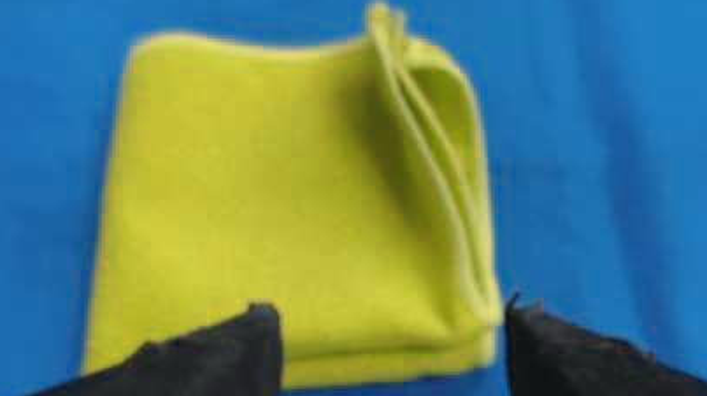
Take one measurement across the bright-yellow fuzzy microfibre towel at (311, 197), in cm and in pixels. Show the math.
True size ≈ 13.2 cm
Edges: (102, 215), (488, 183)
Size in the image = √((488 − 102)² + (215 − 183)²) = 387 px
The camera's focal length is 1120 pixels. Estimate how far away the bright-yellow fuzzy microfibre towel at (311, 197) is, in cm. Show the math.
Depth = focal length × true size ÷ size in the image = 1120 × 13.2 ÷ 387 = 38.2 cm
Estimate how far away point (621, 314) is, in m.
0.364
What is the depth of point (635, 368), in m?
0.118
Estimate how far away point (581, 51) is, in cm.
42.7
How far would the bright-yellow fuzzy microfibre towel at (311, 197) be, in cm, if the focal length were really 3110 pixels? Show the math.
Depth = focal length × true size ÷ size in the image = 3110 × 13.2 ÷ 387 = 106.1 cm
